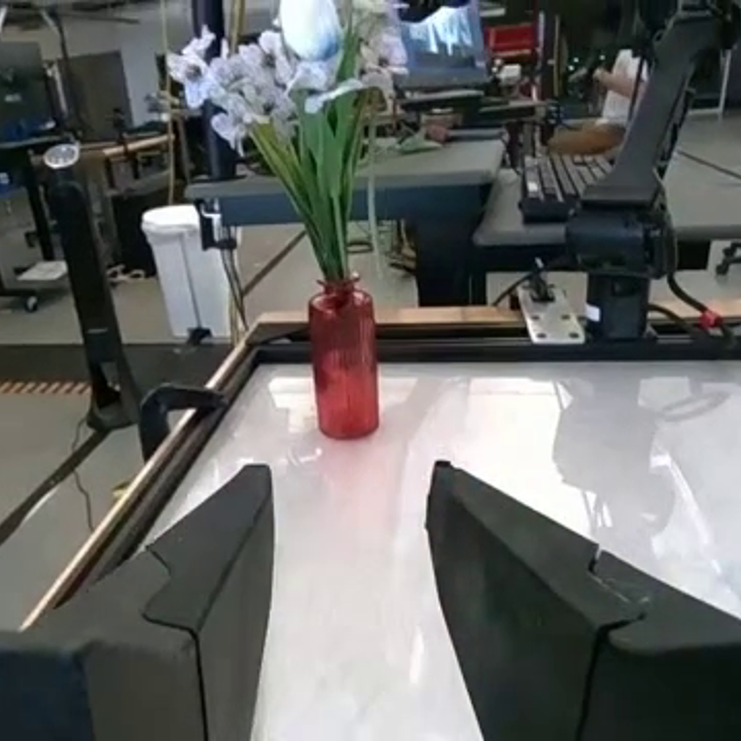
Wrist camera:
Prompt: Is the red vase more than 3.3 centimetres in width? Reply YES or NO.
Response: YES

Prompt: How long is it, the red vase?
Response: 12.9 centimetres

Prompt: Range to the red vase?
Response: 51.5 centimetres

